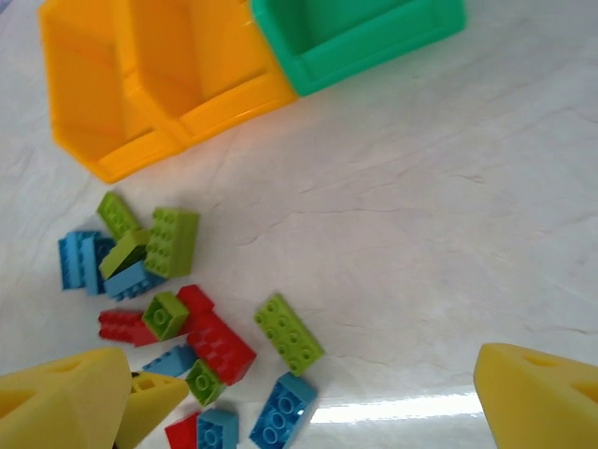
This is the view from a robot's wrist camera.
### Quick check: how far is point (206, 141) from point (498, 424) in m?
0.333

### Say the depth of point (498, 424). Measure in m.
0.084

### Tell me if point (130, 380) is farther away than point (96, 144).
No

